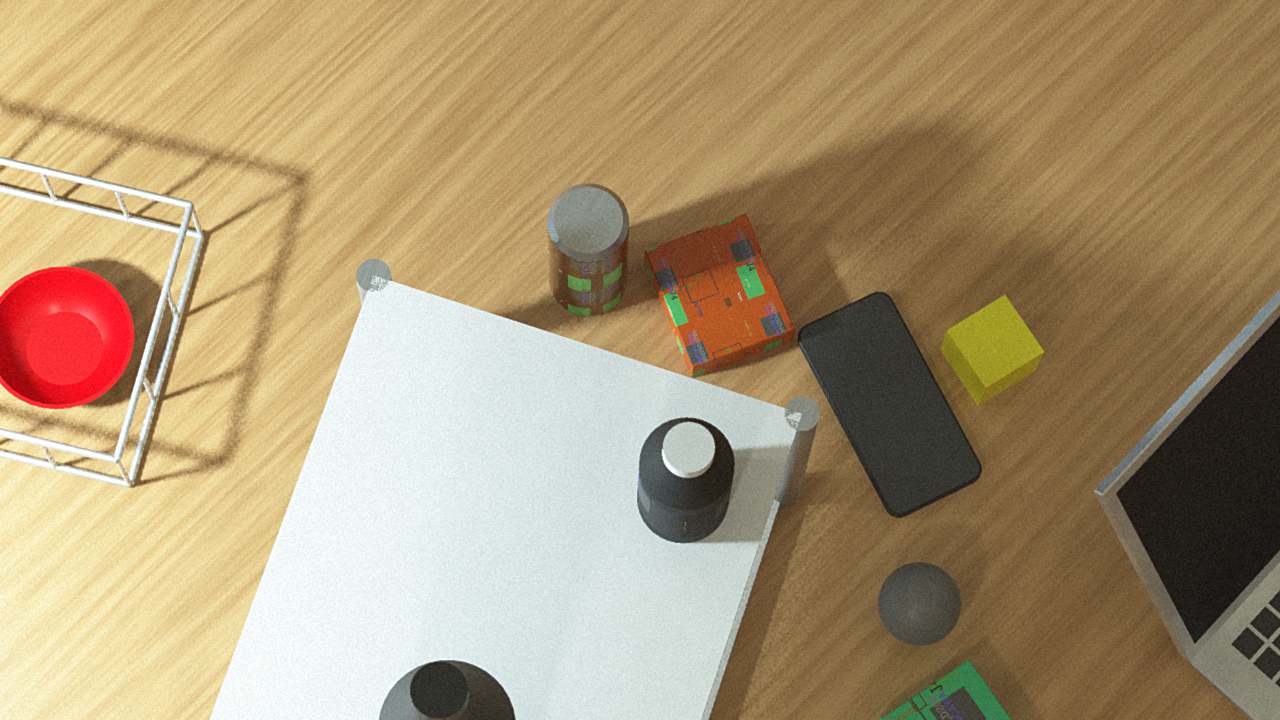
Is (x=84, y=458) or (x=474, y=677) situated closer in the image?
(x=474, y=677)

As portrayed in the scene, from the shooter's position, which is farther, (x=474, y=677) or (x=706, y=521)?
(x=706, y=521)

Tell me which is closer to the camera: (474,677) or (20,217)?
(474,677)

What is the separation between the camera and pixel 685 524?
2.111 meters

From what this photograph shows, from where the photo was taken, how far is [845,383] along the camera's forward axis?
239.3 cm

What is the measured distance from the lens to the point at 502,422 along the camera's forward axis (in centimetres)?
218.0

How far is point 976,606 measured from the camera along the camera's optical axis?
236.1 centimetres

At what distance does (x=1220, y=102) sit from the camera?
2461mm

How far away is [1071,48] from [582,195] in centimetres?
39.7

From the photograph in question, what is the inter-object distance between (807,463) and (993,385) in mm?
156

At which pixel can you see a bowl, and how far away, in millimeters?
(63,337), 2398 millimeters

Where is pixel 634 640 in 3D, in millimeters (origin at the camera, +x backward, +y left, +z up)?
(-2144, 3, -170)

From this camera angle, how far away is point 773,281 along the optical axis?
7.849 ft

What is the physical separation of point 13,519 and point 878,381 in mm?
588

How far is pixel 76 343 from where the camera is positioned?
239.7 centimetres

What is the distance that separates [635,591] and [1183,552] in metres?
0.377

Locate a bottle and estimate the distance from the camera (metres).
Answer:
[685, 479], 2.059 metres

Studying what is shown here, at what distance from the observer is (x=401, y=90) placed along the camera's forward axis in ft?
8.051

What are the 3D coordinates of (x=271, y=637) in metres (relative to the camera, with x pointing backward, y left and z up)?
(-2.141, 0.223, -0.168)
